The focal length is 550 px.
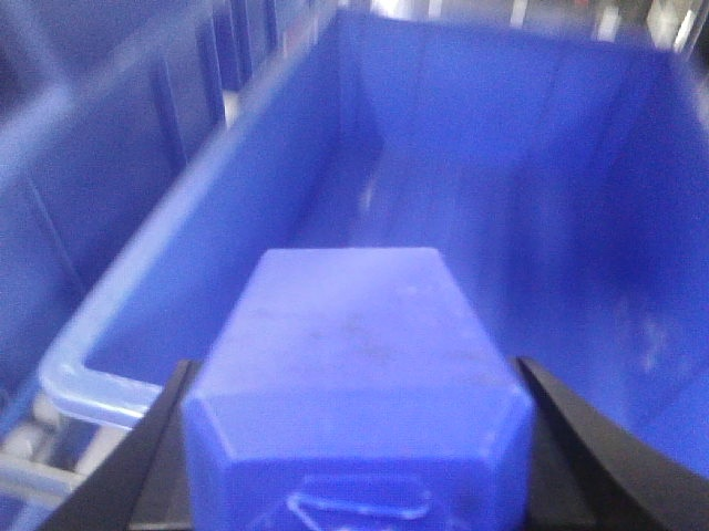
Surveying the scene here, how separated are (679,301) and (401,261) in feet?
1.173

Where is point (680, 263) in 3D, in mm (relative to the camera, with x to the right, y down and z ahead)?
(237, 12, 401)

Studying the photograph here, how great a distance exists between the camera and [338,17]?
0.554m

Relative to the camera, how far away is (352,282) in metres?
0.103

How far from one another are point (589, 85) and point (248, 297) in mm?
552

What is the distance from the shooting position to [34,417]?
1.326 feet

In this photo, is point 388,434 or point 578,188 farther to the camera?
point 578,188

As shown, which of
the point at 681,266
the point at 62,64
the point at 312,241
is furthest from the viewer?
the point at 62,64

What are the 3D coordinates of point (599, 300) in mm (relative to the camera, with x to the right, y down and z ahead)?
(223, 49, 500)

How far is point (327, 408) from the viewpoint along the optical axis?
6.9cm

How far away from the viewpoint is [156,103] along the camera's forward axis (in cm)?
49.7

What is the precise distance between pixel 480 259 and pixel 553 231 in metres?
0.092

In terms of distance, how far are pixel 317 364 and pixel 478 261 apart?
1.536ft

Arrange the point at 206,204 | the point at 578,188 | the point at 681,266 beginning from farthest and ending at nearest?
the point at 578,188 → the point at 681,266 → the point at 206,204

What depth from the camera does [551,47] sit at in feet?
1.780

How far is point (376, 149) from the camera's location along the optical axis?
2.115ft

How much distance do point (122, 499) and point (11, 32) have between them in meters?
0.786

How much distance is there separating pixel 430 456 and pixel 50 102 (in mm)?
731

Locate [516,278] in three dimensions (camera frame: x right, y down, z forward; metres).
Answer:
(0.153, 0.029, 0.517)

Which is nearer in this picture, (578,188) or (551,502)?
(551,502)

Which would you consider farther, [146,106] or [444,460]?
[146,106]

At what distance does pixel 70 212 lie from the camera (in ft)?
1.375

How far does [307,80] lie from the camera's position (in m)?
0.497
